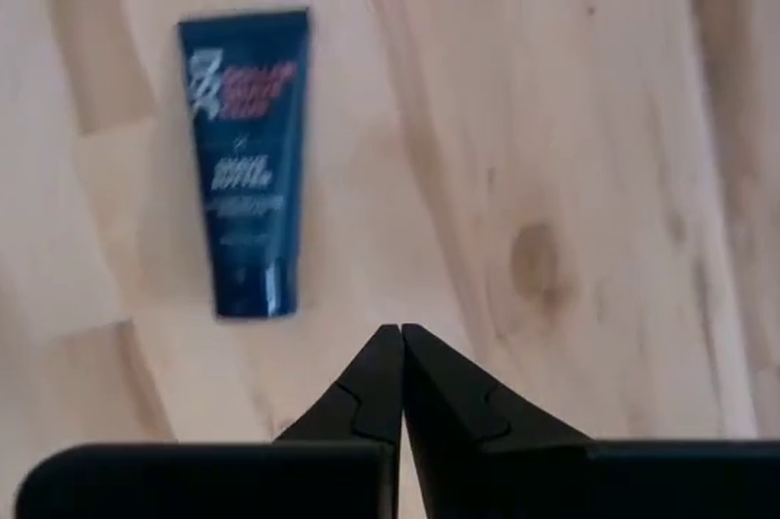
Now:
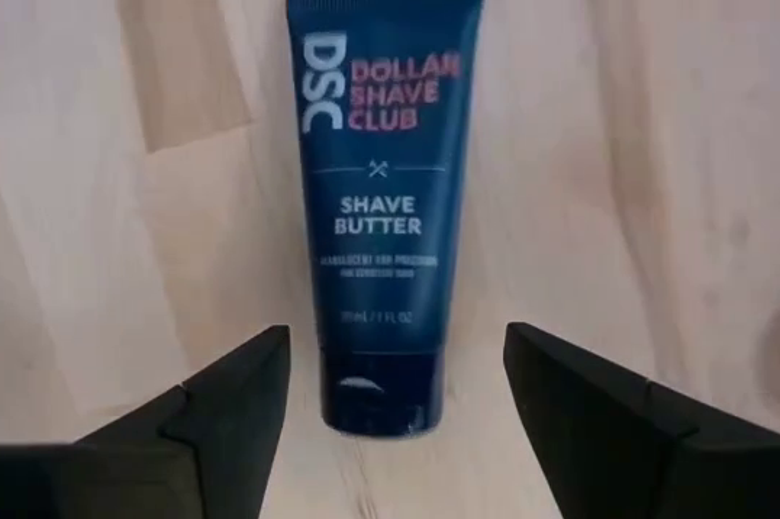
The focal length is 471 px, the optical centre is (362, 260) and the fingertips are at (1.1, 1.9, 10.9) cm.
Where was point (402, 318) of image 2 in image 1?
[261, 238]
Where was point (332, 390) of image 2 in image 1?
[219, 292]
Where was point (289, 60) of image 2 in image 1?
[181, 69]
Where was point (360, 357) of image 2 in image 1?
[234, 267]
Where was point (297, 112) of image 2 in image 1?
[187, 107]
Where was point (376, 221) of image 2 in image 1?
[241, 175]
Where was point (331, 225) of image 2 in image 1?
[211, 181]
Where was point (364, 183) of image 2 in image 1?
[232, 152]
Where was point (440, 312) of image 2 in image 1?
[287, 235]
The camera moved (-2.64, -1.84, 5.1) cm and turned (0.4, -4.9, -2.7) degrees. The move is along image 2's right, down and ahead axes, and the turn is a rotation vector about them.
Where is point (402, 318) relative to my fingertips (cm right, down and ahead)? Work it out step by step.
In image 1: (261, 238)
Lens distortion: small
Corrected for the turn = (261, 238) rotated by (-0.4, 4.9, 2.7) degrees = (304, 238)
Shift in x = 304 - 402 = -98 px
Pixels from centre = 304 - 362 = -58 px
Depth = (focal length * move right - pixels from centre * move ahead) / shift = (471 * (-2.64) - (-58) * 5.1) / (-98) = (-1243.44 - (-295.8)) / (-98) = -947.64 / (-98) = 9.7 cm
Right of the camera = (x - centre x) * depth / focal length = (402 - 362) * 9.7 / 471 = 0.8 cm
Down from the camera = (y - centre y) * depth / focal length = (318 - 260) * 9.7 / 471 = 1.2 cm
Offset = (right, down, depth) - fingertips = (0.8, 1.2, 9.7) - (1.1, 1.9, 10.9) = (-0.3, -0.7, -1.2) cm
Between the fingers? maybe
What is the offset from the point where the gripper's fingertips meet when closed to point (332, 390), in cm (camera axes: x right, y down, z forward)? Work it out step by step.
In image 1: (219, 292)
Lens distortion: small
Corrected for the turn = (219, 292) rotated by (-0.4, 4.9, 2.7) degrees = (261, 289)
Shift in y = 289 - 390 = -101 px
Pixels from centre = 289 - 260 = 29 px
Depth = (focal length * move down - pixels from centre * move ahead) / shift = (471 * (-1.84) - 29 * 5.1) / (-101) = (-866.64 - 147.9) / (-101) = -1014.54 / (-101) = 10.0 cm
Right of the camera = (x - centre x) * depth / focal length = (332 - 362) * 10.0 / 471 = -0.6 cm
Down from the camera = (y - centre y) * depth / focal length = (390 - 260) * 10.0 / 471 = 2.8 cm
Offset = (right, down, depth) - fingertips = (-0.6, 2.8, 10.0) - (1.1, 1.9, 10.9) = (-1.7, 0.9, -0.9) cm
Between the fingers? yes
